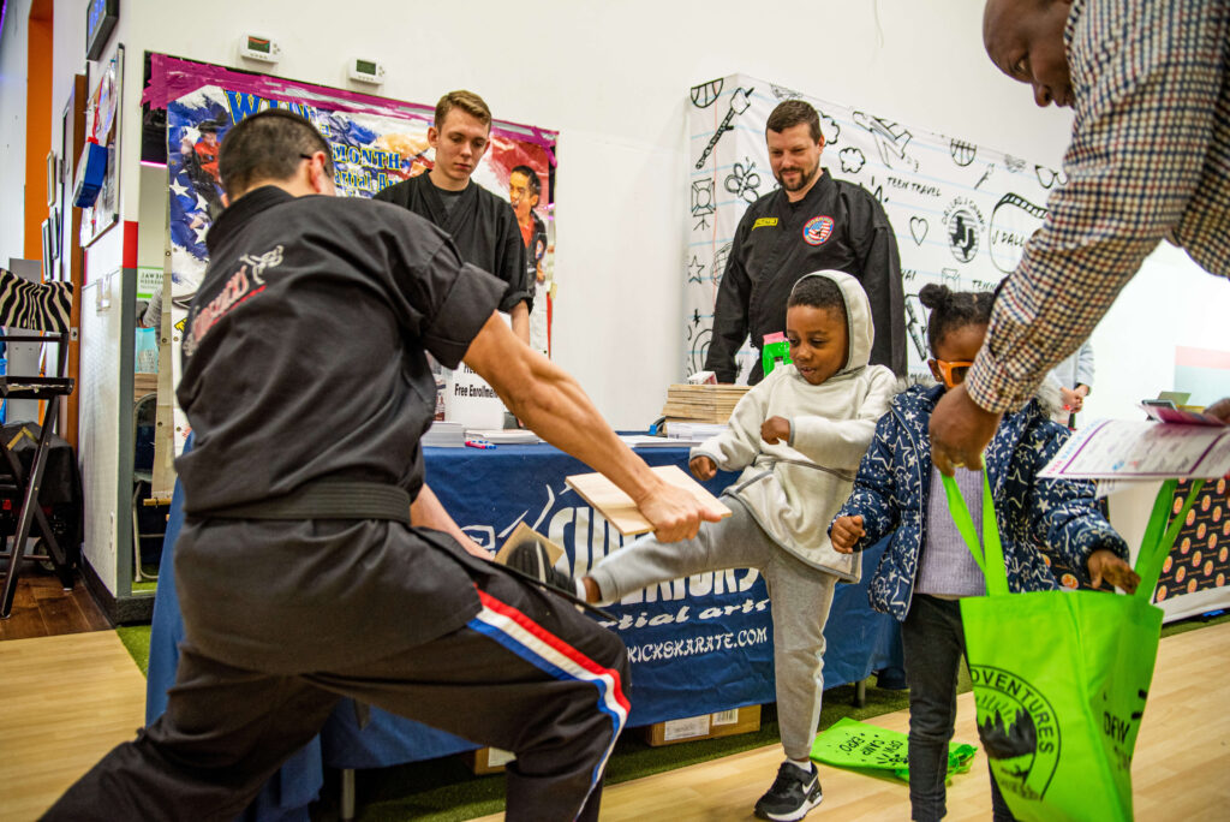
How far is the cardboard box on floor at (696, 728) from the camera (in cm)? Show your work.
Opposite edges: (645, 736), (760, 717)
Real size ≈ 35.5 cm
Size in the image = sqrt((760 - 645)^2 + (736 - 717)^2) = 117 px
Focal length ≈ 850 px
Depth = focal length * real size / size in the image = 850 * 35.5 / 117 = 257.9 cm
